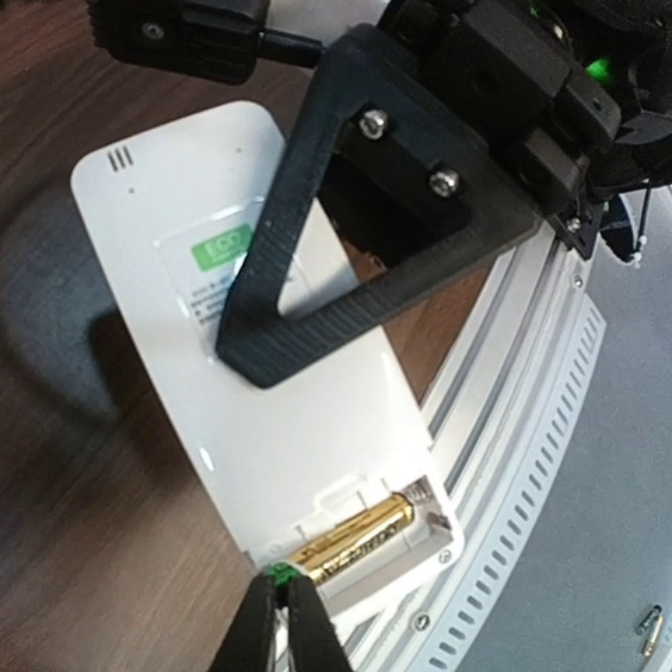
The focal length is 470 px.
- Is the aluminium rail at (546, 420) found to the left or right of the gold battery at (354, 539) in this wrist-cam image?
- right
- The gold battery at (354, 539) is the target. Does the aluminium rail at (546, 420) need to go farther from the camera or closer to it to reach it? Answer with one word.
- closer
